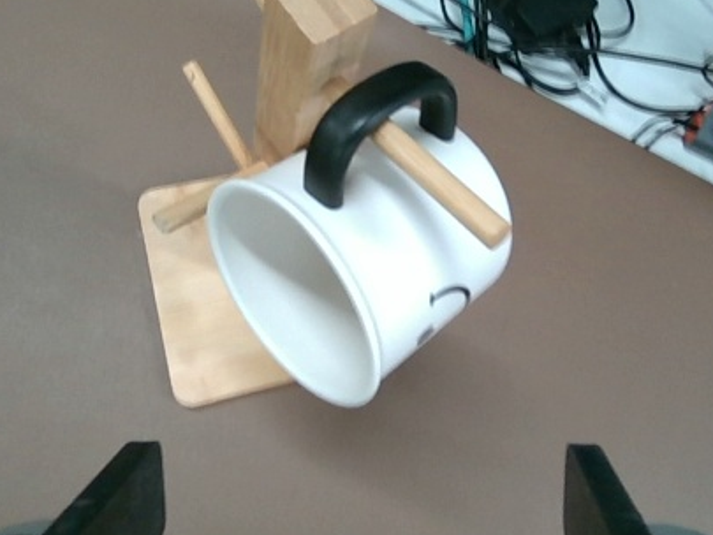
- the cup at pixel (344, 264) vs the black handle at pixel (407, 83) nearest fingers: the cup
